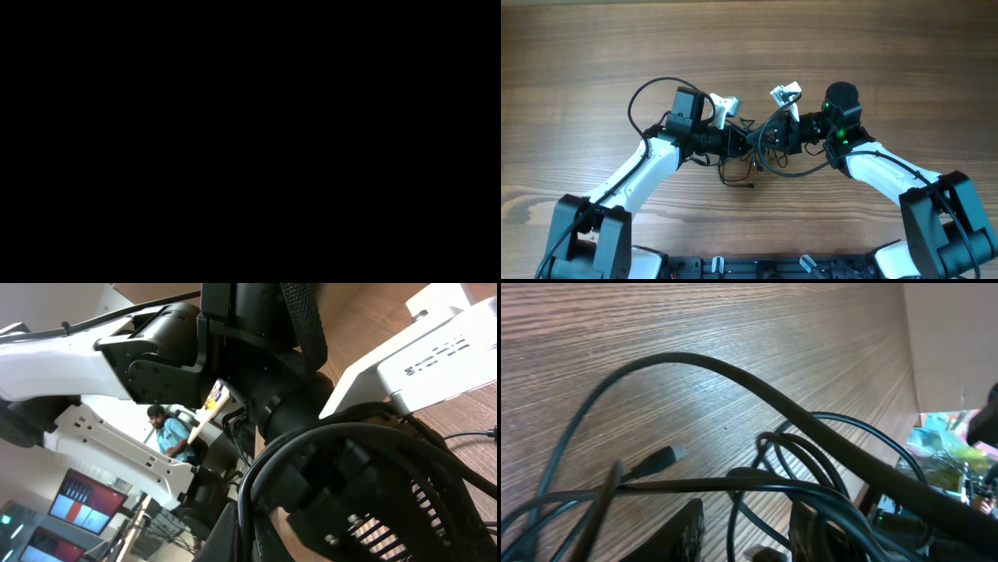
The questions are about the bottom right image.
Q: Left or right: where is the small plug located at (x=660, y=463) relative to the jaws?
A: Left, that's it.
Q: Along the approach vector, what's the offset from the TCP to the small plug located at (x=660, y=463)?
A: Close to 7.4 centimetres.
